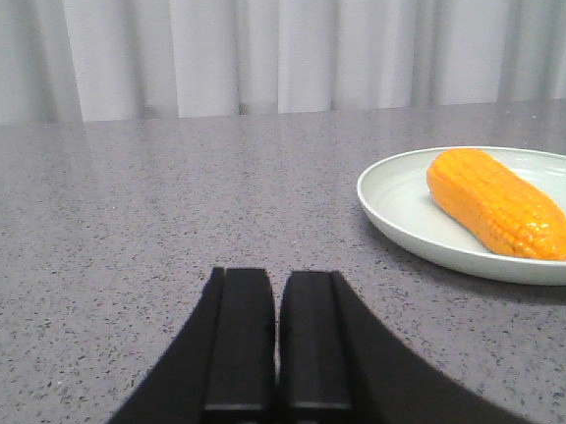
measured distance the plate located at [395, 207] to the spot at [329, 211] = 2.0 in
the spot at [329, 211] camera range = 15.0 in
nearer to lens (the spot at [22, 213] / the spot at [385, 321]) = The spot at [385, 321]
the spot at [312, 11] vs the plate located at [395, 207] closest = The plate located at [395, 207]
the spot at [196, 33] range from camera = 25.3 in
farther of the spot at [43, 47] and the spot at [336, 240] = The spot at [43, 47]
